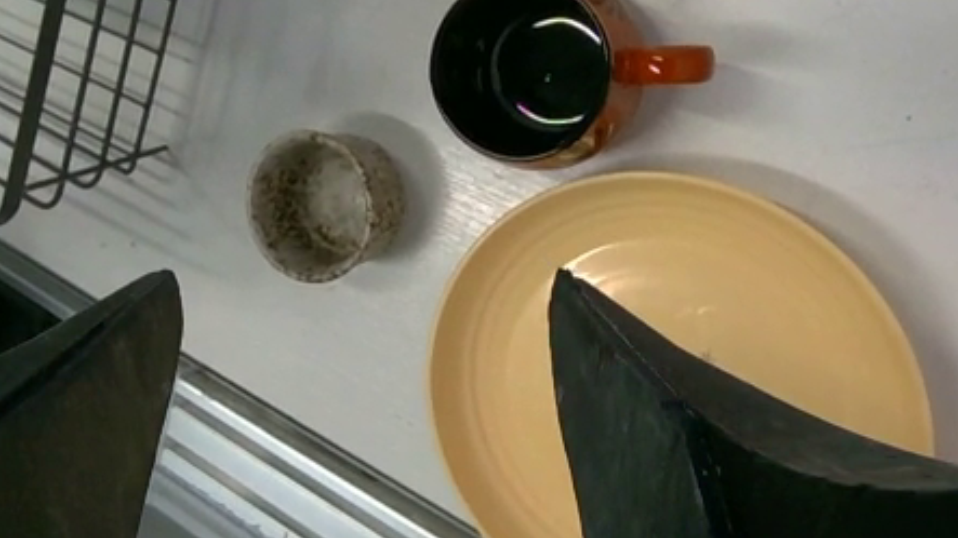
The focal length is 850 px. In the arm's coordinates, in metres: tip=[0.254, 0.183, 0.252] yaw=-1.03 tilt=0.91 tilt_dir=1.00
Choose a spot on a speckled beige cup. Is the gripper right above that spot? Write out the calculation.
Speckled beige cup: at (323, 191)
Spot straight below the gripper: (658, 189)
Gap right in the picture ≈ -0.170 m
Gap up in the picture ≈ -0.010 m
Picture right, in the arm's axes = (cos(yaw), sin(yaw)) = (cos(-1.03), sin(-1.03)) = (0.515, -0.857)
Picture up, in the arm's axes = (-sin(yaw), cos(yaw)) = (0.857, 0.515)
Move = gap right × picture right + gap up × picture up = -0.170 × (0.515, -0.857) + (-0.010) × (0.857, 0.515) = (-0.096, 0.141) m
Target = tip + move = (0.254, 0.183) + (-0.096, 0.141) = (0.158, 0.324) m
Length of the move = √((-0.096)² + 0.141²) = 0.171 m
Lined up (within 0.02 m)? 0.171 ≥ 0.02, so no
